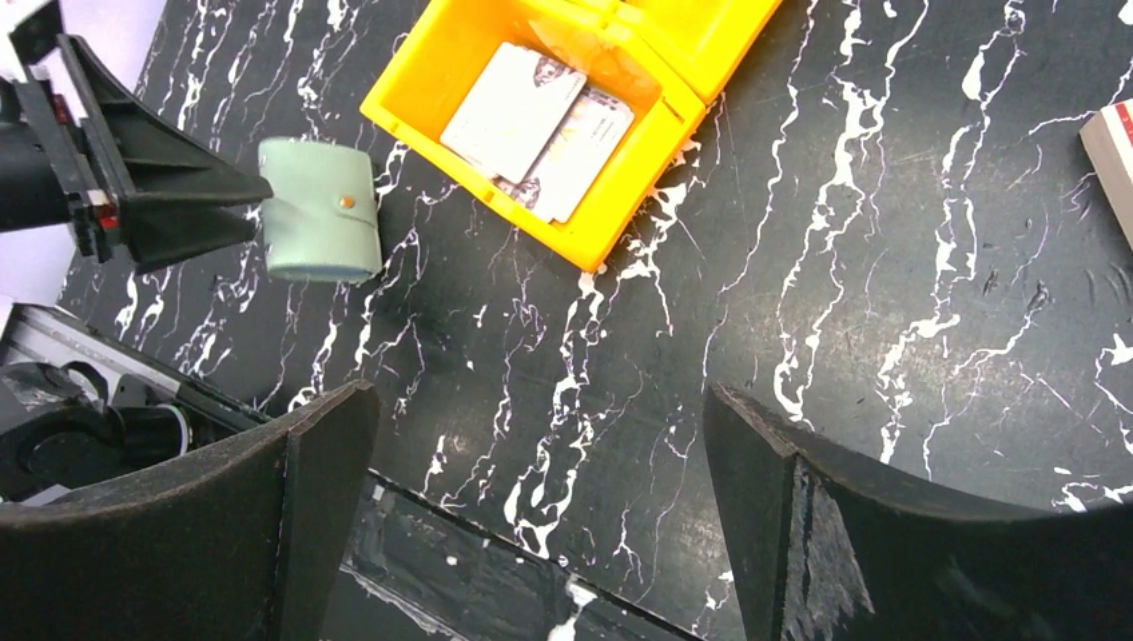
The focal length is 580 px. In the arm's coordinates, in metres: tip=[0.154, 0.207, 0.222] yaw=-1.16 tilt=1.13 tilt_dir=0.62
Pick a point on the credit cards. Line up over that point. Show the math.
Credit cards: at (515, 114)
Where the gripper would land: (697, 423)
Gap right in the picture ~ -0.107 m
Gap up in the picture ~ 0.212 m
Picture right, in the arm's axes = (cos(yaw), sin(yaw)) = (cos(-1.16), sin(-1.16)) = (0.399, -0.917)
Picture up, in the arm's axes = (-sin(yaw), cos(yaw)) = (0.917, 0.399)
Move = gap right * picture right + gap up * picture up = -0.107 * (0.399, -0.917) + 0.212 * (0.917, 0.399) = (0.152, 0.183) m
New position = tip + move = (0.154, 0.207) + (0.152, 0.183) = (0.306, 0.390) m
Length of the move = sqrt(0.152**2 + 0.183**2) = 0.238 m
Already lined up (within 0.02 m)? 0.238 >= 0.02, so no
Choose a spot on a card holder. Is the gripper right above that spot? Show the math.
Card holder: at (318, 211)
Where the gripper would land: (697, 423)
Gap right in the picture ~ -0.232 m
Gap up in the picture ~ 0.144 m
Picture right, in the arm's axes = (cos(yaw), sin(yaw)) = (cos(-1.16), sin(-1.16)) = (0.399, -0.917)
Picture up, in the arm's axes = (-sin(yaw), cos(yaw)) = (0.917, 0.399)
Move = gap right * picture right + gap up * picture up = -0.232 * (0.399, -0.917) + 0.144 * (0.917, 0.399) = (0.039, 0.270) m
New position = tip + move = (0.154, 0.207) + (0.039, 0.270) = (0.193, 0.477) m
Length of the move = sqrt(0.039**2 + 0.270**2) = 0.273 m
Lined up (within 0.02 m)? 0.273 >= 0.02, so no
